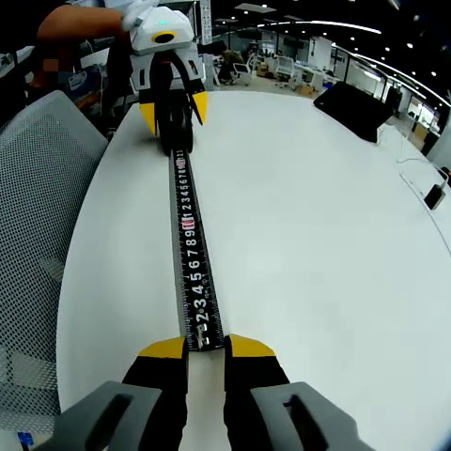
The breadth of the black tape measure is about 2.6 cm.
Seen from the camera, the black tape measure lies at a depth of 11.8 cm.
